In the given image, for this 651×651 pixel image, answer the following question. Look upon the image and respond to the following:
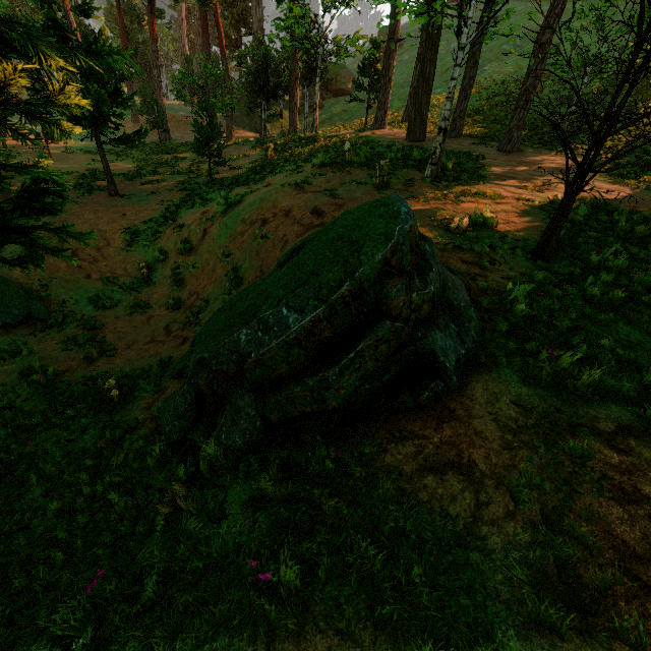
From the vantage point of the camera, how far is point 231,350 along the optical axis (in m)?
3.58

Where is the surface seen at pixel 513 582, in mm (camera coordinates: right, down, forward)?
(1488, 2036, 2580)

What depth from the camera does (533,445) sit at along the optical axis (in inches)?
132

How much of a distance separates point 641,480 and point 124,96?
2044 cm

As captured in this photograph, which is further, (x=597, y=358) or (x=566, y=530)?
(x=597, y=358)

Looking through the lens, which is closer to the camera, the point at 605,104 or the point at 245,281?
the point at 245,281

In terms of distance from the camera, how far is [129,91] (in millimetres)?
34906

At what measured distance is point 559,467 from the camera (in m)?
3.17

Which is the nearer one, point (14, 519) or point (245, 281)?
point (14, 519)

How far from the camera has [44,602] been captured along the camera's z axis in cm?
355

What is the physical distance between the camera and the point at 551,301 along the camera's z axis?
4.85 metres

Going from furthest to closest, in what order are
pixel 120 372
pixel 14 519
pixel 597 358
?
pixel 120 372 > pixel 14 519 > pixel 597 358

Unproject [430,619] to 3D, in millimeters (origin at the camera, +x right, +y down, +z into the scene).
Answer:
(809, 2262, 2500)

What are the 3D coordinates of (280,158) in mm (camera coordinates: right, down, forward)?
(-2586, -9558, 18594)

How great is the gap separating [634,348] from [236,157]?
22961mm

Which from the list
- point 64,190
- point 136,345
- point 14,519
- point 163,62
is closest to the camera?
point 14,519

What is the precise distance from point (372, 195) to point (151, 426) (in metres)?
7.81

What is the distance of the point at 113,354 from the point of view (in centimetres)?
902

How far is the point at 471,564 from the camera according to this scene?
2.71 metres

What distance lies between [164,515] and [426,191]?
30.3 feet

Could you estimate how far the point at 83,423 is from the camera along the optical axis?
23.0 ft

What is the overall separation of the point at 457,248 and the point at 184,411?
232 inches

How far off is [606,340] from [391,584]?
413 cm
